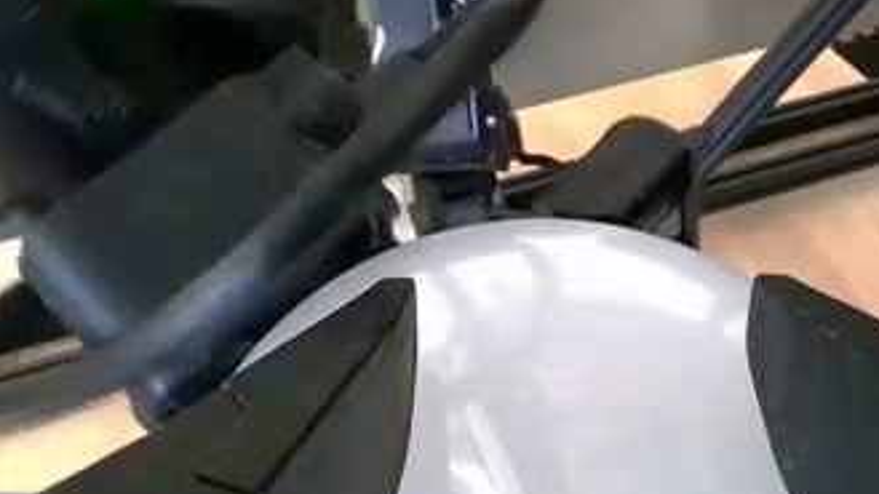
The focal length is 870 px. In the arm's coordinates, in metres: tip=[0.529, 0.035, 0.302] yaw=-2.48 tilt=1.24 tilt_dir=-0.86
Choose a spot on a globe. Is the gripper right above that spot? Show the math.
Globe: pixel (578, 401)
Where the gripper would land: (603, 374)
Error right in the image ≈ -0.004 m
Error up in the image ≈ -0.003 m
Image right, in the arm's axes = (cos(yaw), sin(yaw)) = (cos(-2.48), sin(-2.48)) = (-0.789, -0.614)
Image up, in the arm's axes = (-sin(yaw), cos(yaw)) = (0.614, -0.789)
Move = error right × image right + error up × image up = -0.004 × (-0.789, -0.614) + (-0.003) × (0.614, -0.789) = (0.001, 0.005) m
New position = tip + move = (0.529, 0.035) + (0.001, 0.005) = (0.530, 0.040) m
Distance to move = √(0.001² + 0.005²) = 0.005 m
Lined up (within 0.02 m)? 0.005 < 0.02, so yes
